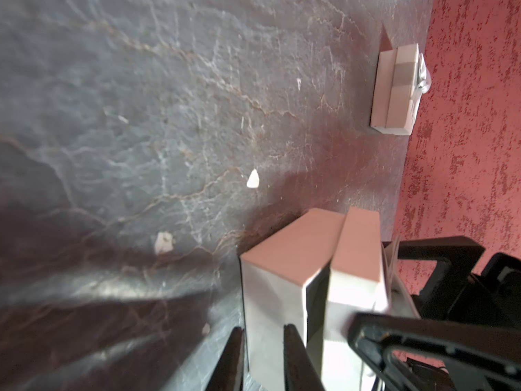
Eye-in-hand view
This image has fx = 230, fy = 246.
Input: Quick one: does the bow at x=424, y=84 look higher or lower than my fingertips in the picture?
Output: Higher
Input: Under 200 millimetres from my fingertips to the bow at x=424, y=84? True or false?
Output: False
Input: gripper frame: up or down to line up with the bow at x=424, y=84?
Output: Up
